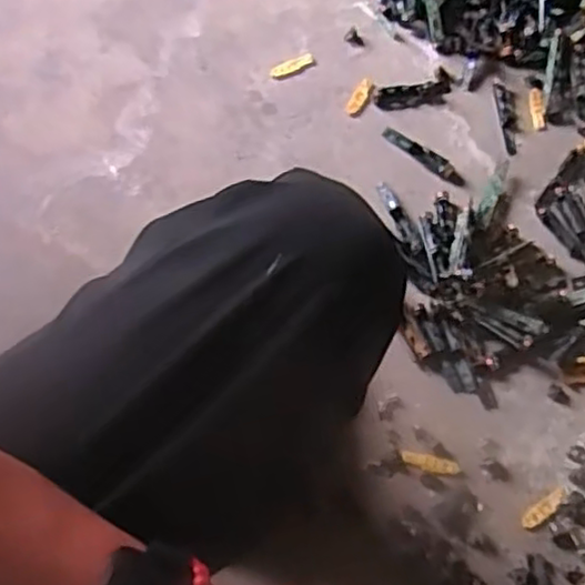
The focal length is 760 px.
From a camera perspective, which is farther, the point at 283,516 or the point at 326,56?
the point at 326,56

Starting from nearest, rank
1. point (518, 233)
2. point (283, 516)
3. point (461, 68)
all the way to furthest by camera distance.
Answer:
1. point (283, 516)
2. point (518, 233)
3. point (461, 68)

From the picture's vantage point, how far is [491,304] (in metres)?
0.809

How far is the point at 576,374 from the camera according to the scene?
0.814 meters

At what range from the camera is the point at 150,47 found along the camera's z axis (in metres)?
0.966

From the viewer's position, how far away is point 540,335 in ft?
2.647

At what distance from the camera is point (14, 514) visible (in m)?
0.299

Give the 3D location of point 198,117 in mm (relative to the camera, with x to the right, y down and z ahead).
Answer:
(-116, -213, 946)

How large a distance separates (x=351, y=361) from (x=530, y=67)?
702mm

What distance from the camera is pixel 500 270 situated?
84.0cm

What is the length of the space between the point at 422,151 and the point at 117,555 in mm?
700

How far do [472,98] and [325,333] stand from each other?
2.210ft

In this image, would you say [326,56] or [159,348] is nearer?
[159,348]

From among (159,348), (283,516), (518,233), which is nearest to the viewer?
(159,348)

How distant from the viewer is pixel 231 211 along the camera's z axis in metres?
0.363

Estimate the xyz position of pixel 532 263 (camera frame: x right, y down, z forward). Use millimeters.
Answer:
(269, -31, 859)

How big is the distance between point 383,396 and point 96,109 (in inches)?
19.48

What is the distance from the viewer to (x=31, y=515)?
0.303 metres

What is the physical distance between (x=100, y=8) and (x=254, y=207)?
0.750 metres

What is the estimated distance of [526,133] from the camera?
0.932m

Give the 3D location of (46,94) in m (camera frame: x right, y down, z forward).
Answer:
(-0.299, -0.237, 0.937)

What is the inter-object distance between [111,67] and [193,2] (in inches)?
5.31

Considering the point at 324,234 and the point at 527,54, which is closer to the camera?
the point at 324,234
